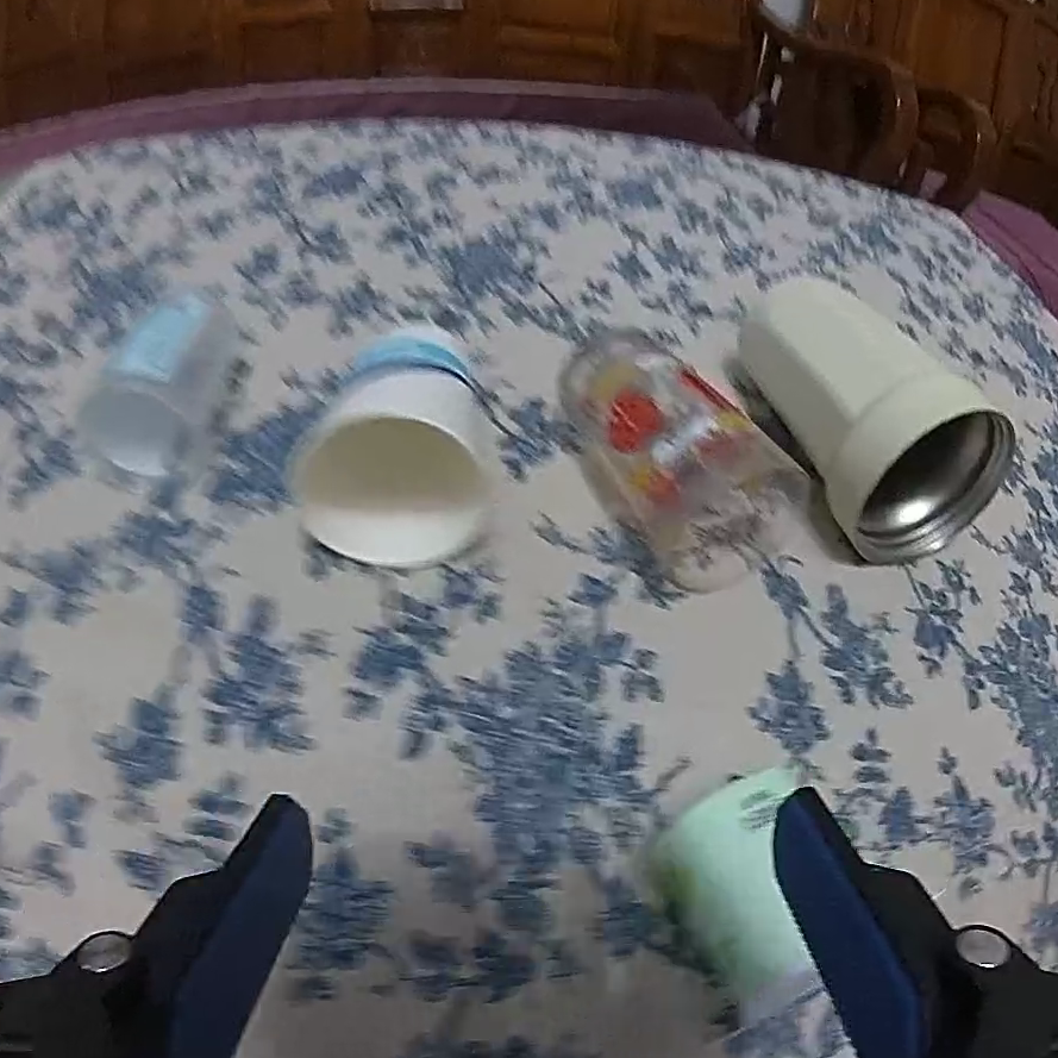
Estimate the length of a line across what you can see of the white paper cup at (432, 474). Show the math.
Actual span ≈ 6.9 cm
Opposite edges: (329, 402), (488, 514)
Apparent span = √((488 − 329)² + (514 − 402)²) = 194 px
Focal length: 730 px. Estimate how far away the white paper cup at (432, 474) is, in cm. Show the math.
Distance = focal length × actual span / apparent span = 730 × 6.9 / 194 = 26.0 cm
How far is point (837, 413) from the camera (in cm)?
28.2
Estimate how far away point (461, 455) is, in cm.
24.1
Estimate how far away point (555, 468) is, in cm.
31.8
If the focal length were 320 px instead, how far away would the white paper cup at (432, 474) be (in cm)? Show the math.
Distance = focal length × actual span / apparent span = 320 × 6.9 / 194 = 11.4 cm
